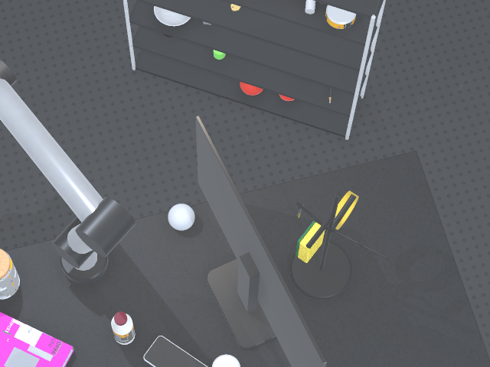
The depth at the spot at pixel (x=236, y=225) is 295 centimeters.
From the lens, the monitor at (x=259, y=280) is about 295 centimeters away.
The actual distance between the ball at (x=181, y=216) and the spot at pixel (x=273, y=256) is close to 25 centimeters.
The ball at (x=181, y=216) sits 318 centimeters from the camera.
The distance of the sponge at (x=305, y=239) from the monitor at (x=259, y=280) is about 18 centimeters.
The bottle at (x=122, y=328) lies at roughly 302 centimeters from the camera.
The camera is separated from the sponge at (x=305, y=239) by 284 centimeters.
